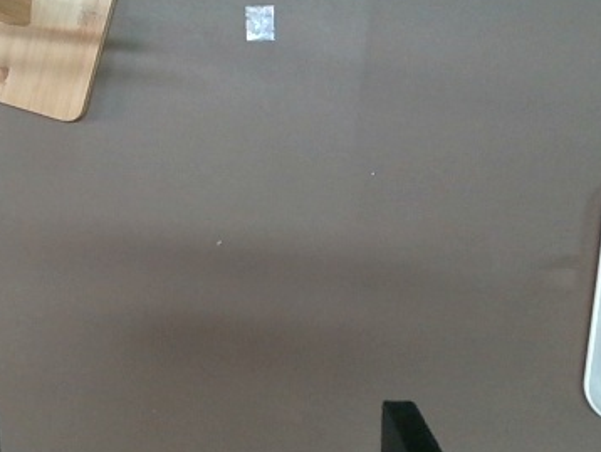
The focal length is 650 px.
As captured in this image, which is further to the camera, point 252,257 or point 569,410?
point 569,410

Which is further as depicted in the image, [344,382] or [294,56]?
[344,382]

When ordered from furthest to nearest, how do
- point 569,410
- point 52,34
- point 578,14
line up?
point 569,410 → point 578,14 → point 52,34

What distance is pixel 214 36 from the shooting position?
0.541 metres

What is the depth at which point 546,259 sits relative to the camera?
1.947ft

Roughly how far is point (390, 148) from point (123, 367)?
0.306 meters

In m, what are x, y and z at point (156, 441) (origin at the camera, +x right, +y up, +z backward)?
(-0.131, -0.195, -0.596)

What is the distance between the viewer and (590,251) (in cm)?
59.5

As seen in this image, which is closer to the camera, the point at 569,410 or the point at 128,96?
the point at 128,96

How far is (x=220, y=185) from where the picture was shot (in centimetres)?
56.3

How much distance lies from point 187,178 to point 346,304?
0.179 meters

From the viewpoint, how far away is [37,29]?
522 mm

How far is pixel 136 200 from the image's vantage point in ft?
1.835

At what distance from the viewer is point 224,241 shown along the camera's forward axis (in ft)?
1.872

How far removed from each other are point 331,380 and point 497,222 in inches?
7.93

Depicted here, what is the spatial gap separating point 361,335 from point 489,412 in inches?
5.29

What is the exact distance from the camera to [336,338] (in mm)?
592

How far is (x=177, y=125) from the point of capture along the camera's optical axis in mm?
551

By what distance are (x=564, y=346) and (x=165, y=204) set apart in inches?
14.72

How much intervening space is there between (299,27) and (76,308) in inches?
12.40

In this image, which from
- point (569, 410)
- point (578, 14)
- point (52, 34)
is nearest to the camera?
point (52, 34)

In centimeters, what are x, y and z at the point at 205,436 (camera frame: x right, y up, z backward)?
(-8.7, -18.9, -59.8)

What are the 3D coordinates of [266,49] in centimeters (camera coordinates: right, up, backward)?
(-3.0, 15.1, -54.6)
